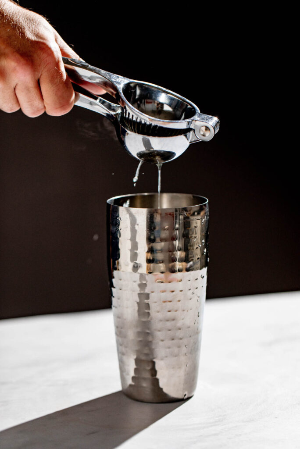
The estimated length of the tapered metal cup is 17 centimetres.
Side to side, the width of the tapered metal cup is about 8 centimetres.
